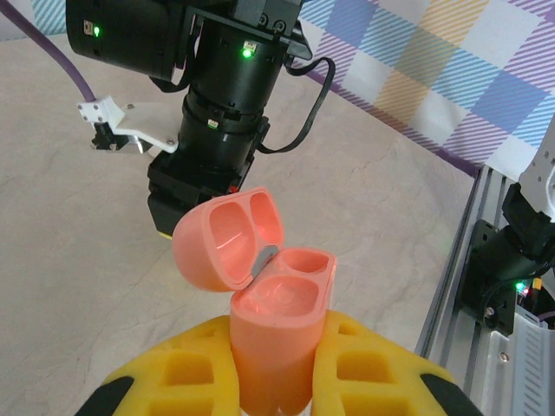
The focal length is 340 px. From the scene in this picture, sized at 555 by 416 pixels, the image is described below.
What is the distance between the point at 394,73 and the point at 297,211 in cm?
45.4

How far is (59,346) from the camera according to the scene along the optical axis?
0.27m

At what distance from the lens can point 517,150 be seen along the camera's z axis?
25.97 inches

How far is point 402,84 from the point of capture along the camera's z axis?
71.5cm

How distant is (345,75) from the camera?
77.4cm

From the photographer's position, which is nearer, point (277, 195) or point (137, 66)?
point (137, 66)

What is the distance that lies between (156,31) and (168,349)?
0.599 feet

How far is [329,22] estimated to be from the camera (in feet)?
2.41

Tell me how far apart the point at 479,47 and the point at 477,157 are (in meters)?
0.21

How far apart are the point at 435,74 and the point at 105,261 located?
0.68 m

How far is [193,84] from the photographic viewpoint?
23.1 centimetres

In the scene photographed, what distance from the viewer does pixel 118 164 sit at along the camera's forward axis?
411 millimetres

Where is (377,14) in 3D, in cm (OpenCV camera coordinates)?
(21.1, -39.2, 67.7)

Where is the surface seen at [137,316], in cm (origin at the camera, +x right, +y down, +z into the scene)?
(-11.9, 9.5, 29.7)

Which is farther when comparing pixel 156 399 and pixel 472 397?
pixel 472 397

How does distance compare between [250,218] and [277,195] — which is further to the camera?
[277,195]

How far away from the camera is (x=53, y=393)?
0.802ft

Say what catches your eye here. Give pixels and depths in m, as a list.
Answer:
- salmon-pink charging case (282, 329): 0.065 m
